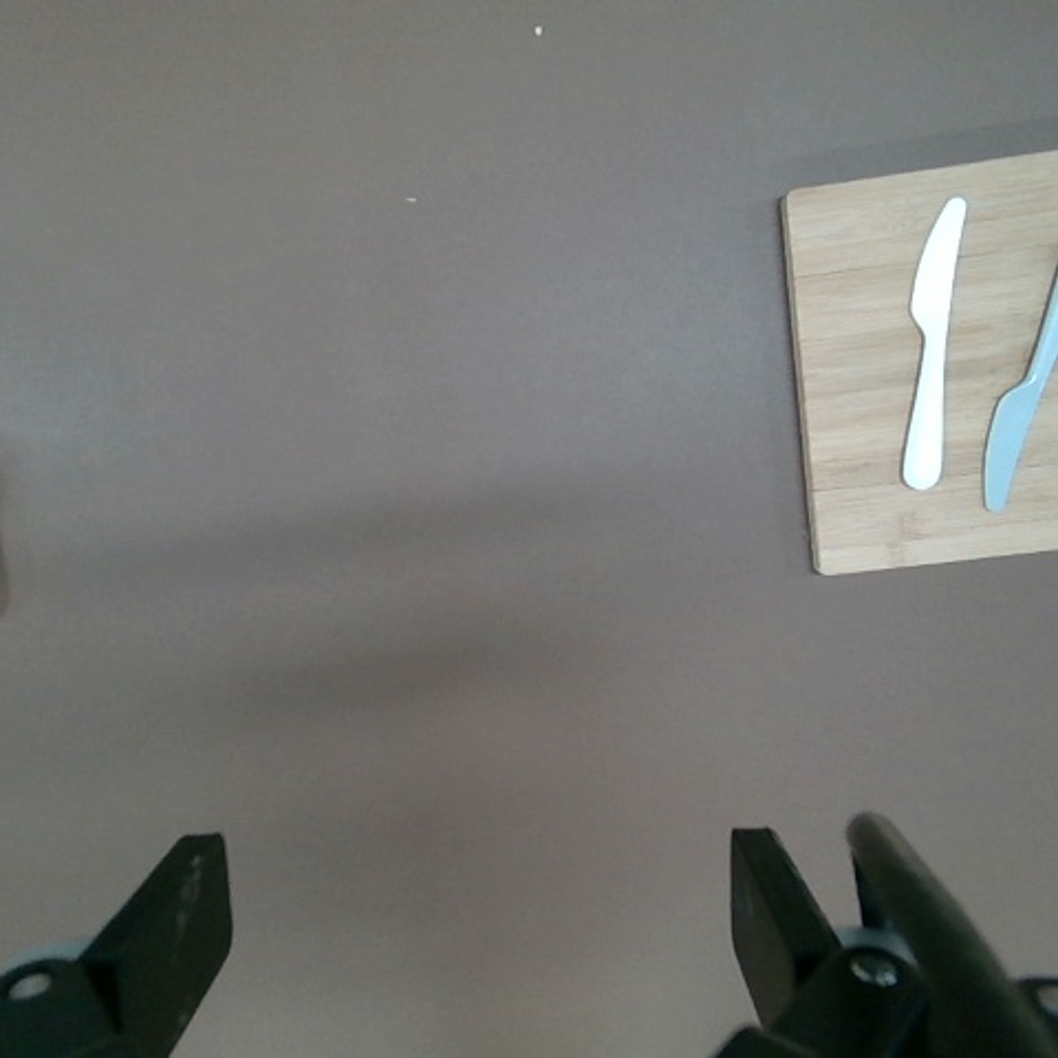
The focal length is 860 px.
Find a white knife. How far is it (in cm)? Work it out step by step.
Position in the image: (933, 287)
Edge pixels: (916, 488), (943, 205)
Span in the image = √((943 − 916)² + (488 − 205)²) = 284 px
Real span ≈ 17.0 cm
Depth = focal length × real span ÷ span in the image = 860 × 17.0 ÷ 284 = 51.5 cm
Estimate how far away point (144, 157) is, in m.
0.55
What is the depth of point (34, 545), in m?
0.59
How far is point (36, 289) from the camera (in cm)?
56.3
